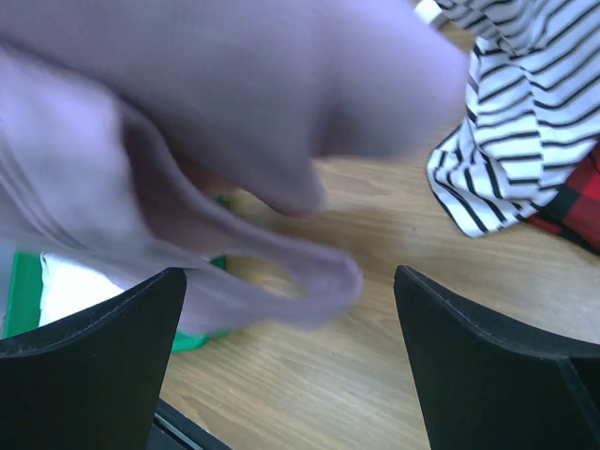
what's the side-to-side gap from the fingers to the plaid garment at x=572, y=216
0.219 m right, approximately.
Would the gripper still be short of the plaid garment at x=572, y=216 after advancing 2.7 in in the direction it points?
Yes.
